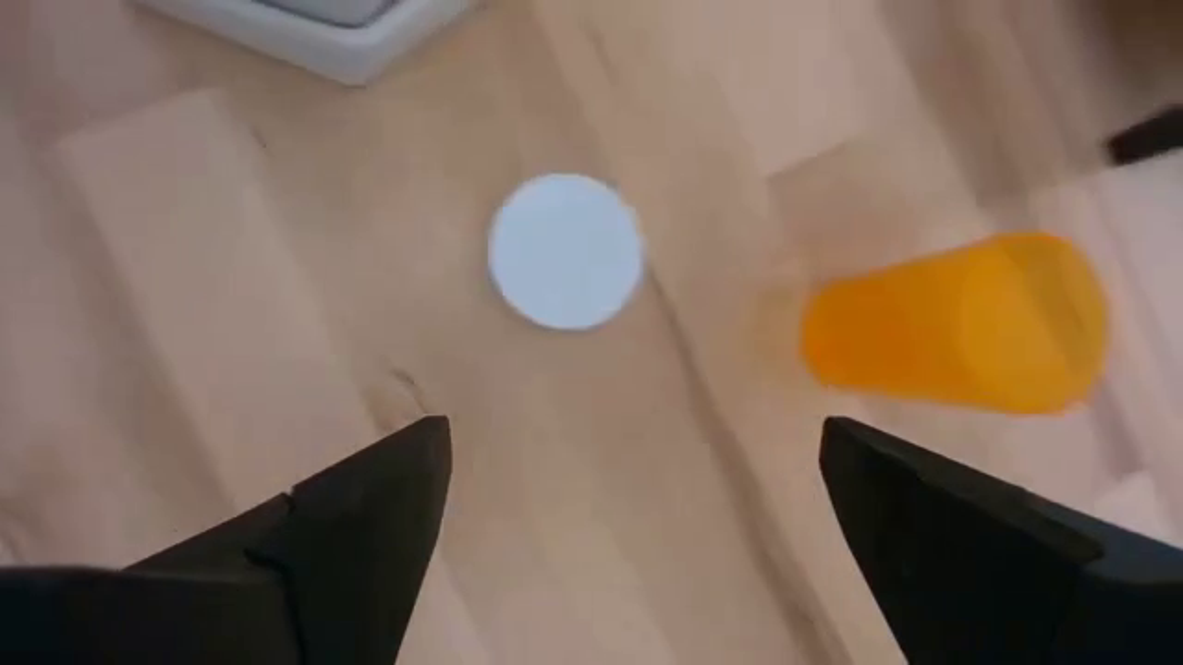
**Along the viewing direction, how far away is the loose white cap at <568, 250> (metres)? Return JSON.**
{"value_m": 0.177}

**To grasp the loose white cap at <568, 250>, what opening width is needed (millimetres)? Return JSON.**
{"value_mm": 46}

